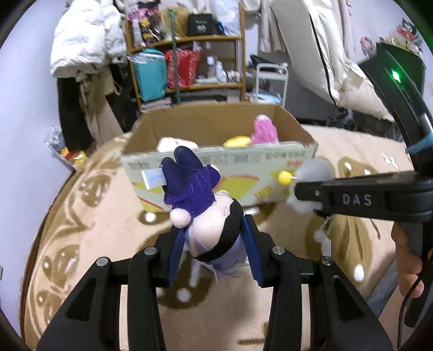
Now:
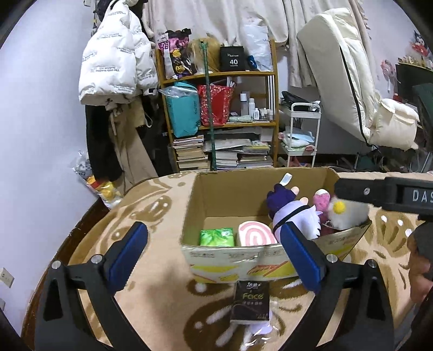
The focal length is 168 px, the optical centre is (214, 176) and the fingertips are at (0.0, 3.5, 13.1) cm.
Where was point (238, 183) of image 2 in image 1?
[187, 119]
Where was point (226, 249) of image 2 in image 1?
[156, 154]
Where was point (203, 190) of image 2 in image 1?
[153, 125]
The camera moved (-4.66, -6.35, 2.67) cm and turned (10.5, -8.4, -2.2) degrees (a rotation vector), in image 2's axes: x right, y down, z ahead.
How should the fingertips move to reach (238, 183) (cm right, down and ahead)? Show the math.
In image 1: (187, 119)
Lens distortion: too large to triangulate
Estimated depth ≈ 28.0 cm
Right of the camera = (x − centre x) × depth / focal length = (238 − 214) × 28.0 / 168 = 4.0 cm
Down from the camera = (y − centre y) × depth / focal length = (183 − 176) × 28.0 / 168 = 1.2 cm
Offset = (right, down, depth) − fingertips = (4.0, 1.2, 28.0) − (0.0, 3.5, 13.1) = (4.0, -2.3, 14.9) cm
Would the fingertips close on that exact spot? no
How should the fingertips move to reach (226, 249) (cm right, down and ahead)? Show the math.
In image 1: (156, 154)
Lens distortion: too large to triangulate
Estimated depth ≈ 14.9 cm
Right of the camera ≈ 1.2 cm
Down from the camera ≈ 7.0 cm
Offset = (right, down, depth) − fingertips = (1.2, 7.0, 14.9) − (0.0, 3.5, 13.1) = (1.2, 3.5, 1.8) cm
Would the fingertips close on that exact spot? no
